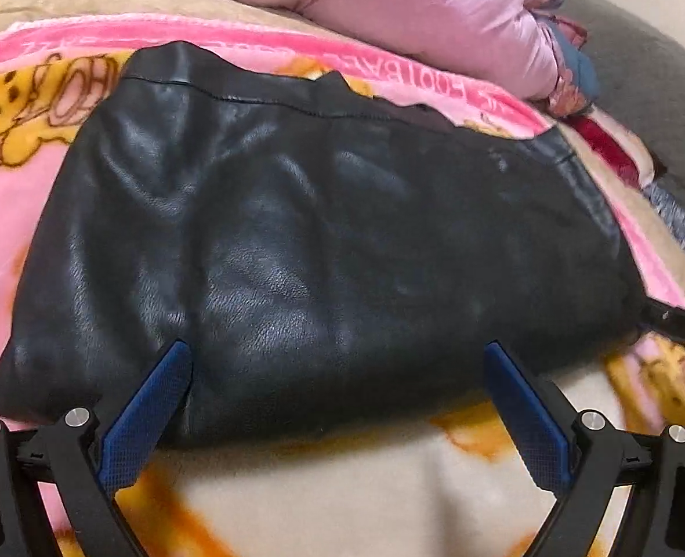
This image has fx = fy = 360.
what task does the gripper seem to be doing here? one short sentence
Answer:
It looks like it's handling or folding a garment laid out on a bed.
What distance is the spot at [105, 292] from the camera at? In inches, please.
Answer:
4 inches
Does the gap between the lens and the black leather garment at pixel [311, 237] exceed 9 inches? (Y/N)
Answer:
N
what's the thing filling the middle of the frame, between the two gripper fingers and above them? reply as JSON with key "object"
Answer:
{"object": "black leather-look garment"}
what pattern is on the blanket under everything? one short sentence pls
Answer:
It has yellow-orange cartoon-style figures on a pink and cream background, with lettering along the pink border.
